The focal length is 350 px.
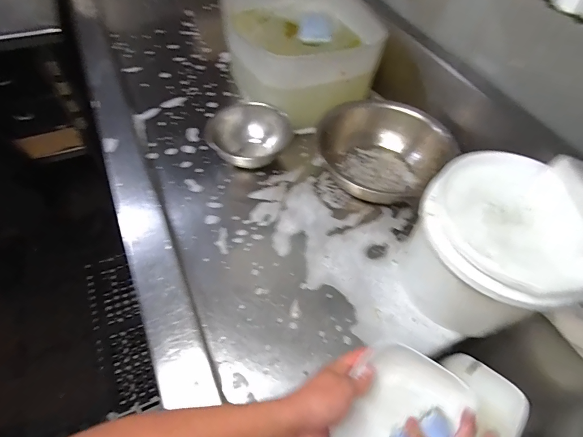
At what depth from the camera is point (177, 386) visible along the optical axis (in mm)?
476

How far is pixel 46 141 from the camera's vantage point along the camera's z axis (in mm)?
1294

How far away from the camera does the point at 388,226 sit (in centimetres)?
68.1

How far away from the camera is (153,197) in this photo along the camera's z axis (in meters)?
0.67

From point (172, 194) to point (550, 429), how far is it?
0.89 m

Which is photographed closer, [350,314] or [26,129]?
[350,314]

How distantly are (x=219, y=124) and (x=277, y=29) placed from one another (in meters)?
0.31

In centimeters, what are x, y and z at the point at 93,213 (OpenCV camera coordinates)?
(-87.1, -2.3, 152.1)

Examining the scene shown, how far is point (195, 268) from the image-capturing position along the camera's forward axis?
594mm

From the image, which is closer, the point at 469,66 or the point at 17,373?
the point at 469,66

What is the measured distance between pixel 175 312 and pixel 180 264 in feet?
0.28

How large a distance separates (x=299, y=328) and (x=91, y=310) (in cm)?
114.0

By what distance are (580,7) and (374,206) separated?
467mm

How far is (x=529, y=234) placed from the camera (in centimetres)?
48.4

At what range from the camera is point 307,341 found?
0.55 meters

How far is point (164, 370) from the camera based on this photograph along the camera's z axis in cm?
48.6

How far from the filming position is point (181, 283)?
0.57 meters

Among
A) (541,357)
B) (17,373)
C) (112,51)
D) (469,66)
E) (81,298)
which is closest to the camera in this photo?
(541,357)

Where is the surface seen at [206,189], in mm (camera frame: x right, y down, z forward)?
(-173, -60, 712)

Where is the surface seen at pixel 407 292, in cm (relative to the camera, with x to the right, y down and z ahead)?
(19.4, 12.4, 59.8)

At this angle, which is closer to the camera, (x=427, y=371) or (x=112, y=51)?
(x=427, y=371)

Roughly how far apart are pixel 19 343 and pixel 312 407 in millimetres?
1369

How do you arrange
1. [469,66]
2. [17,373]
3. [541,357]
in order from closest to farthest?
1. [541,357]
2. [469,66]
3. [17,373]
